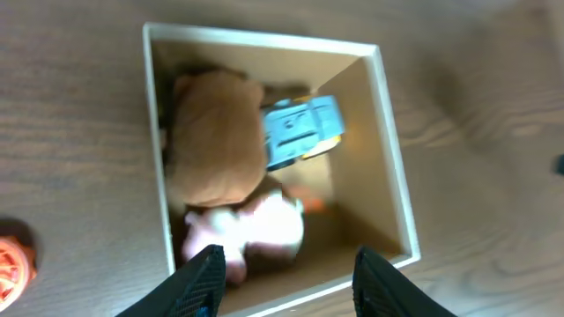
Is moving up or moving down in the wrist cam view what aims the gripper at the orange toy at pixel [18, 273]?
Down
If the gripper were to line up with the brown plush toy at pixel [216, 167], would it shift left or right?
Left
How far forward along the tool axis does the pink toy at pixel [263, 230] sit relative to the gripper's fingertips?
~11.7 centimetres
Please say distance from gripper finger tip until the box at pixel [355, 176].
~20.2 centimetres
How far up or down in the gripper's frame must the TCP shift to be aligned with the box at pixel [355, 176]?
Down: 6.8 centimetres
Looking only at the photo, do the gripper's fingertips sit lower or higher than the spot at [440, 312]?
Higher
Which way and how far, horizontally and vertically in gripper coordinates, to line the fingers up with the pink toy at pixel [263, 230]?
Left: 1.7 centimetres; down: 8.6 centimetres
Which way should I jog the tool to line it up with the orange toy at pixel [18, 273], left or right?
Left
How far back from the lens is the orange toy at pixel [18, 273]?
~19.0 centimetres
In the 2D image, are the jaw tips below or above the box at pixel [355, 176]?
Below
